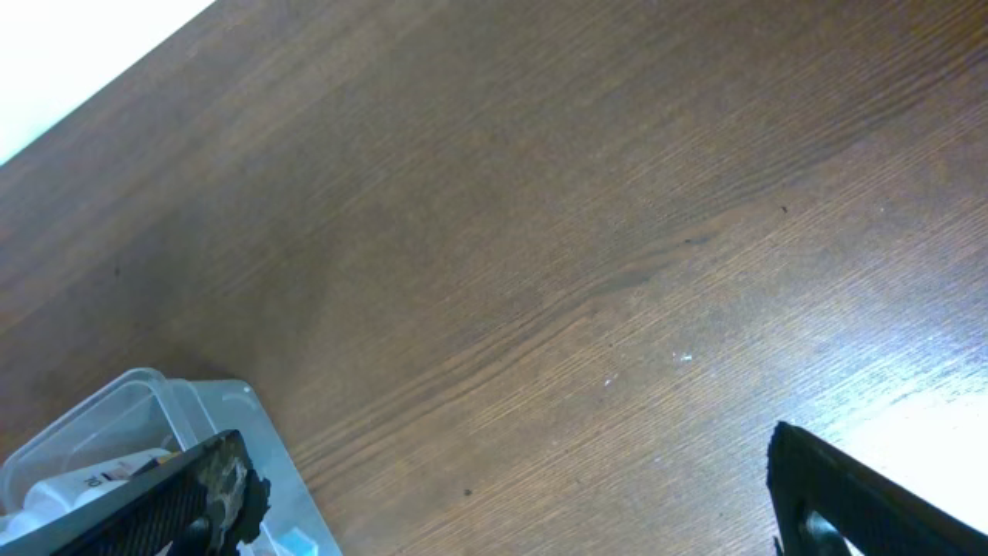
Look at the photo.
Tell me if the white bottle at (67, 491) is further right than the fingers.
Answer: nope
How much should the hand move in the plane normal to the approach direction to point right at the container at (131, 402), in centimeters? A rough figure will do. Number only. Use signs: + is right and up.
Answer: -24, -14
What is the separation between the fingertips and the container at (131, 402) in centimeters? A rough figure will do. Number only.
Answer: 33
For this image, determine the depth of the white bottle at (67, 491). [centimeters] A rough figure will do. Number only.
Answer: 32
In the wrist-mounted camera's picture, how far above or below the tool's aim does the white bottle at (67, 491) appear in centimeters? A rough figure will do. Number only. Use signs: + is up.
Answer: -18
